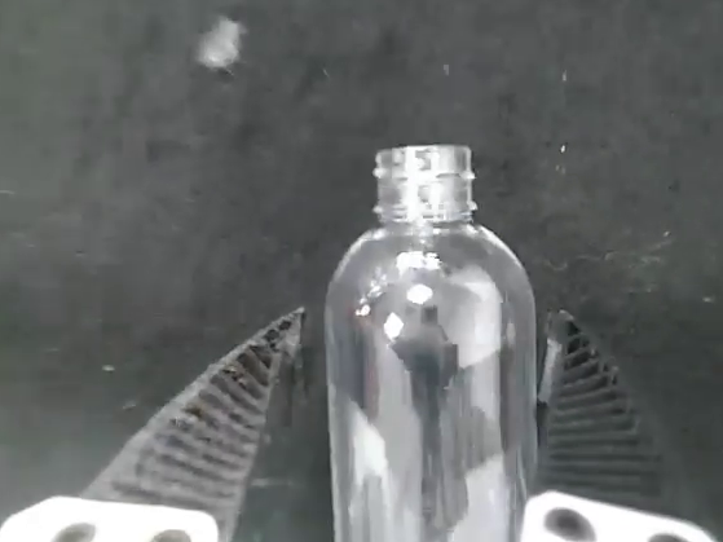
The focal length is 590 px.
* **true distance the spot at pixel (17, 537) to the spot at pixel (74, 477):** 3.7 inches
* **3D dist the spot at pixel (89, 302) to the spot at pixel (192, 514):** 3.5 inches
* **the spot at pixel (177, 206) to the spot at pixel (475, 135) dist:** 2.8 inches
